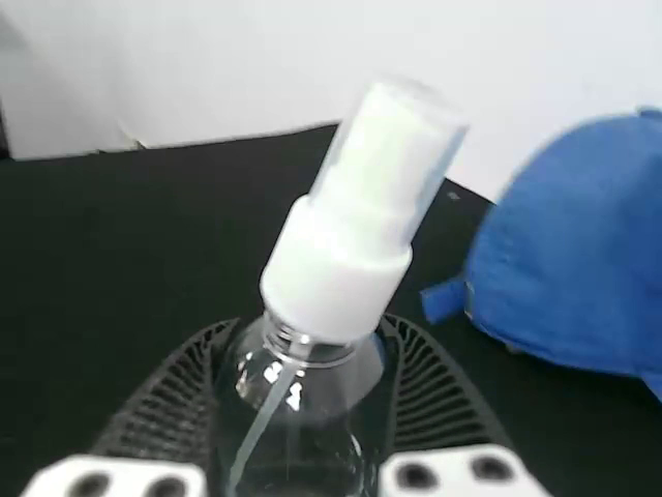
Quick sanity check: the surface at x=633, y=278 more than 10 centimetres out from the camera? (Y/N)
Y
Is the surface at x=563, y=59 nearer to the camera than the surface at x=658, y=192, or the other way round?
the surface at x=658, y=192
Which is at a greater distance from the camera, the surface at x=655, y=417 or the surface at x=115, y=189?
the surface at x=115, y=189
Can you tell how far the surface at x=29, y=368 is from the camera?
19.5 centimetres
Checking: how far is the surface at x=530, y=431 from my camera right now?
21.6 centimetres
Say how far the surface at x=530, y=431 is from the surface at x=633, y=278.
8.8 centimetres
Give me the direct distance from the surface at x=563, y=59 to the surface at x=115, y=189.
34.5 centimetres
